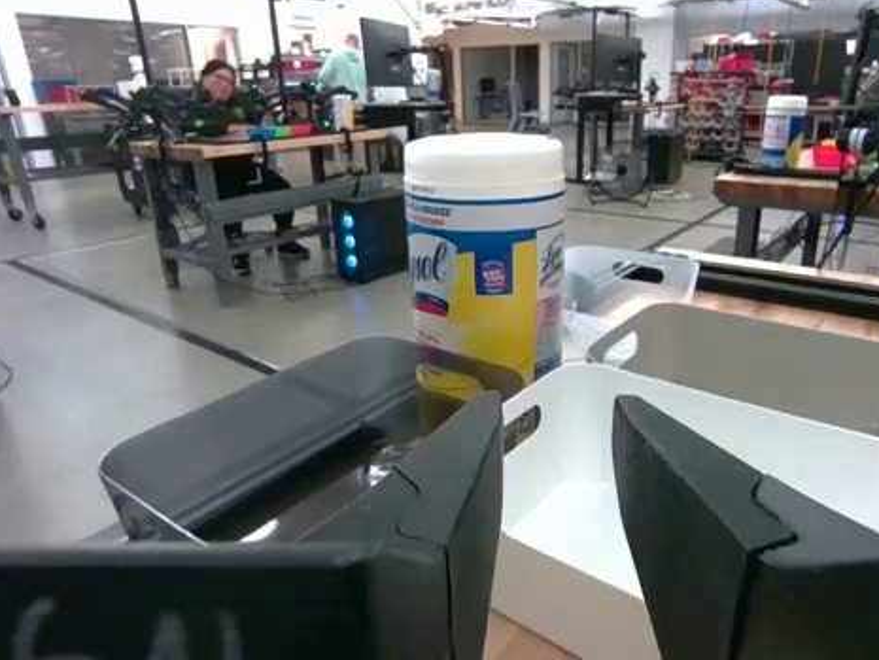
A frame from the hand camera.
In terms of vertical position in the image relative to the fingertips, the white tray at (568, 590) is further down.
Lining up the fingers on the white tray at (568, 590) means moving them 1.4 cm to the right and 14.1 cm down.
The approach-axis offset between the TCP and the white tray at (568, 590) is 11.2 cm.
